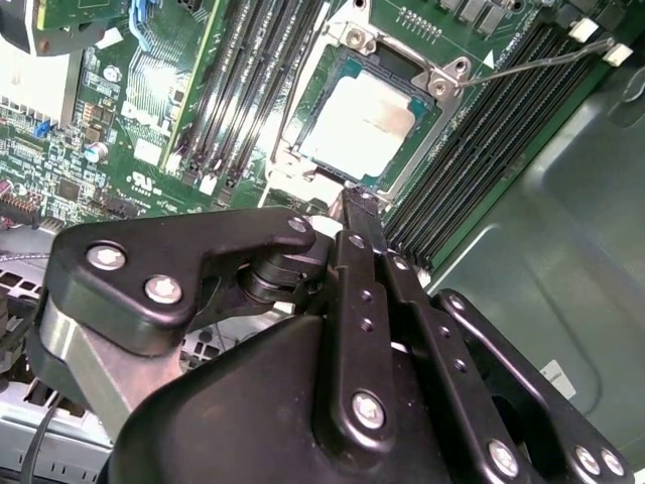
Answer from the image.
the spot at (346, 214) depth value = 5.7 inches
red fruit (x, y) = not in view
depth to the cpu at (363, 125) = 7.7 inches
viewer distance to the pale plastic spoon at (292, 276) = not visible
